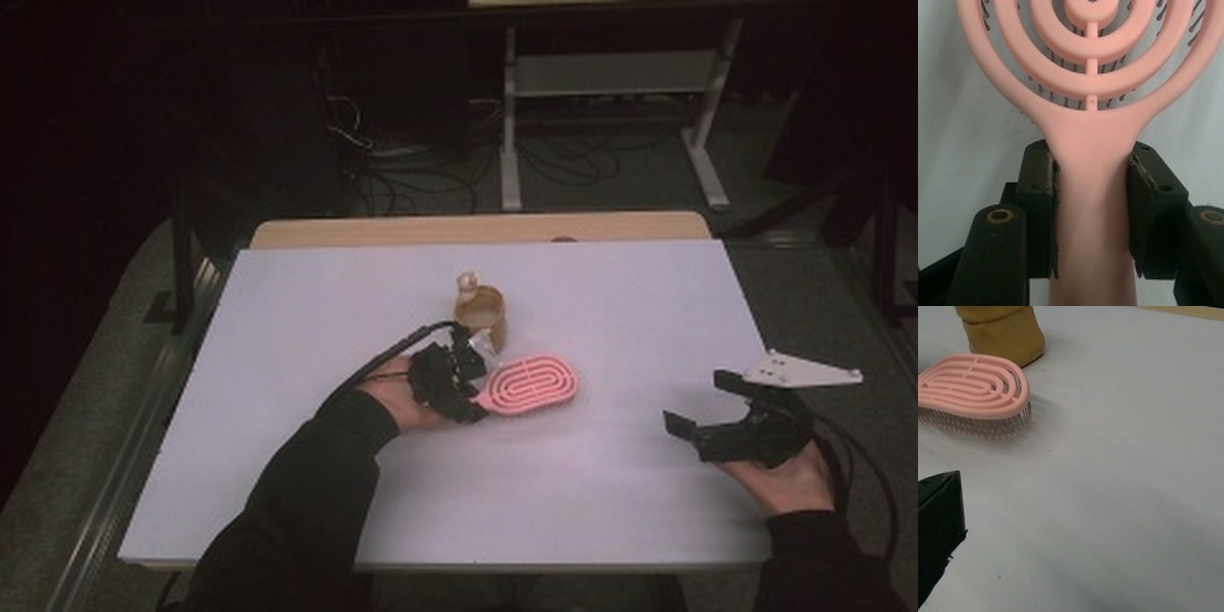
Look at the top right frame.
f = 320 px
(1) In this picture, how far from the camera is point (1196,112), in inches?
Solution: 5.1 inches
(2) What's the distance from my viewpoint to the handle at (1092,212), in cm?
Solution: 7.6 centimeters
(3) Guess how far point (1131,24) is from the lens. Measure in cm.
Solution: 7.6 centimeters
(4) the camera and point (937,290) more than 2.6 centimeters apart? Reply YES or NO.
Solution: YES
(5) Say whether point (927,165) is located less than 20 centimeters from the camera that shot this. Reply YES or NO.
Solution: YES
